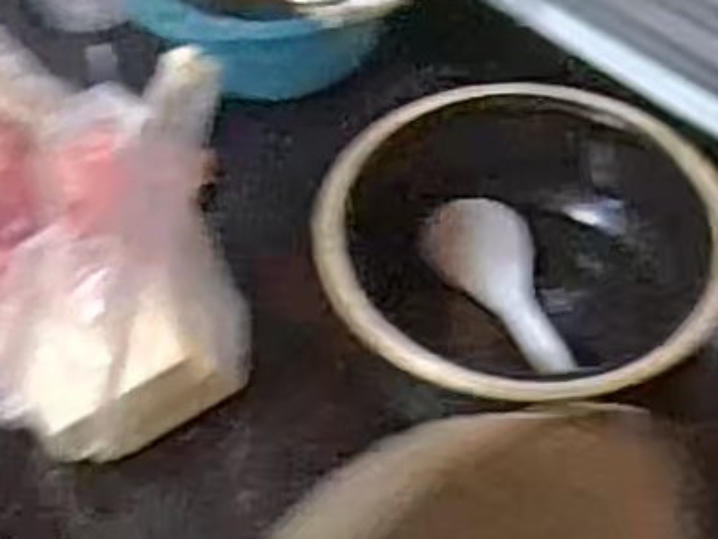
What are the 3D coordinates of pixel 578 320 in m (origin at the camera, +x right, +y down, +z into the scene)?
(0.141, 0.033, 0.791)

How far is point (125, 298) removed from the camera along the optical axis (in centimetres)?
62.4

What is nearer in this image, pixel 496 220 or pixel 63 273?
pixel 63 273

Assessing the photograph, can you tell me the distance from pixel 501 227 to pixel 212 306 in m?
0.205

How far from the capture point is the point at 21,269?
62.0cm

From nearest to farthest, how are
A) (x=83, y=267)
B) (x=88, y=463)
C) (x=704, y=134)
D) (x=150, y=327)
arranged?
1. (x=83, y=267)
2. (x=150, y=327)
3. (x=88, y=463)
4. (x=704, y=134)

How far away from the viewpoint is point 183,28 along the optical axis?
885 millimetres

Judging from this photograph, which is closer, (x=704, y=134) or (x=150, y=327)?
(x=150, y=327)

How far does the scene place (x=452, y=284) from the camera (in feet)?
2.601

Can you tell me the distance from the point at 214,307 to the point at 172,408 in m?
0.072

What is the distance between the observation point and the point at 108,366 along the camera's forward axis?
0.646 m

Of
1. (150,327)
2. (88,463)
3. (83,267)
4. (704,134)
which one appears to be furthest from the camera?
(704,134)

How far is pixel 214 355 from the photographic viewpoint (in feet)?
2.468

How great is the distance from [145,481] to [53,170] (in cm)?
23.4

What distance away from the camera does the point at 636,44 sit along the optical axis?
33.56 inches

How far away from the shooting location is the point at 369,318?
2.212 ft

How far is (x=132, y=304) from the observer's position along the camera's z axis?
0.632 metres

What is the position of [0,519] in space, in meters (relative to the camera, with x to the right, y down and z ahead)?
(-0.224, 0.156, 0.771)

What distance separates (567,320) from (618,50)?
20.7 centimetres

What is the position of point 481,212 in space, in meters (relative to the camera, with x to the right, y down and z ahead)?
(0.082, -0.038, 0.822)

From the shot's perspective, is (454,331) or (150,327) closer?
(150,327)

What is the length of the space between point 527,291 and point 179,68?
0.991 feet

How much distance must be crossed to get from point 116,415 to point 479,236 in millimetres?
262
